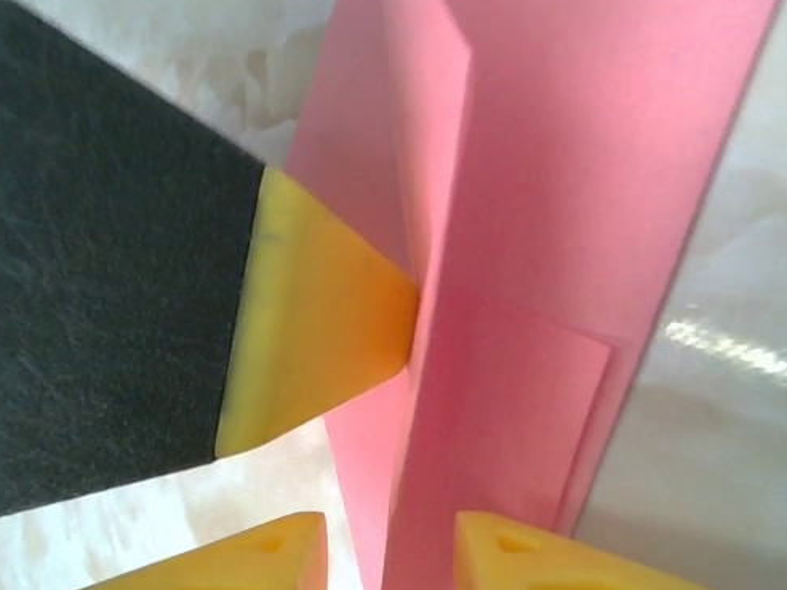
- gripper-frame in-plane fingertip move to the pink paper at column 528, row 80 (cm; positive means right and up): +2.4, +6.0
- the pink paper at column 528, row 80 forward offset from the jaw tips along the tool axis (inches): 1.8
